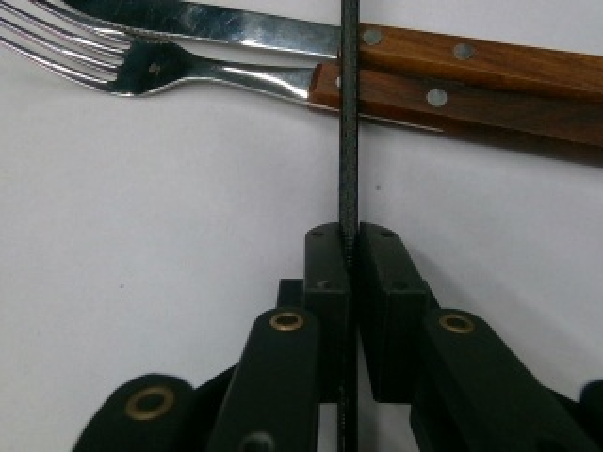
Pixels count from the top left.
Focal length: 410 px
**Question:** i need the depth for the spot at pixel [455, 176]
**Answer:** 11.7 cm.

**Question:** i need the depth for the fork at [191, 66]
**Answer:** 13.1 cm.

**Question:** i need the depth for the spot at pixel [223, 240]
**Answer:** 11.6 cm.

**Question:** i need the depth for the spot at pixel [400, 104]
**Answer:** 11.7 cm.

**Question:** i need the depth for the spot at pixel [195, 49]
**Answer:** 13.7 cm.

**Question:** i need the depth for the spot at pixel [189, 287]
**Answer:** 11.3 cm.

